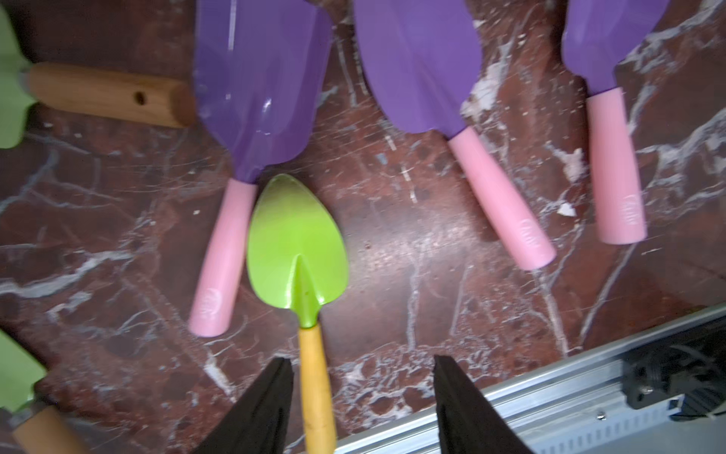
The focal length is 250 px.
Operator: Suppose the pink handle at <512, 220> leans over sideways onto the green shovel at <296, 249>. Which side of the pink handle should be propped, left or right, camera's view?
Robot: Left.
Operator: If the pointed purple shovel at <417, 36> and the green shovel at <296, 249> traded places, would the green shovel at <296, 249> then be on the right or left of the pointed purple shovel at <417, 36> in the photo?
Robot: Right.
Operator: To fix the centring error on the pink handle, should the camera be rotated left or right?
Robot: Right.
